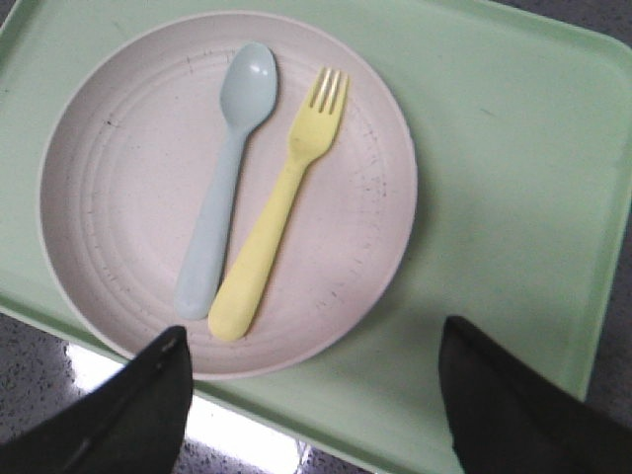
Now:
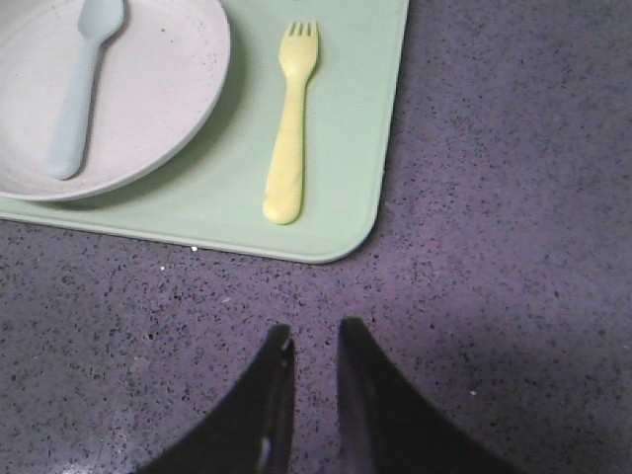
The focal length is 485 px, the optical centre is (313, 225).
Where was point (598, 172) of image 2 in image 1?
out of view
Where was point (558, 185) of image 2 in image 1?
out of view
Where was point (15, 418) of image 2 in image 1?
out of view
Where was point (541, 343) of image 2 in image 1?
out of view
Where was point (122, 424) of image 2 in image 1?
out of view
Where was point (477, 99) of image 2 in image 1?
out of view
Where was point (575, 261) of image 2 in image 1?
out of view
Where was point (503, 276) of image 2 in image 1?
out of view
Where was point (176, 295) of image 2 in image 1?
out of view
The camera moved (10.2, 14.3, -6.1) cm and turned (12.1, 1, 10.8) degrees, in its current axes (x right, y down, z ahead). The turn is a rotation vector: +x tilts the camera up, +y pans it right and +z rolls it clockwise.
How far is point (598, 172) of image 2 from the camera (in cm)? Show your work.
In image 1: out of view, so can't triangulate
Estimated depth ≈ 28.5 cm
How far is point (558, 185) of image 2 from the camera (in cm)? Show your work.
In image 1: out of view, so can't triangulate
Estimated depth ≈ 28.4 cm
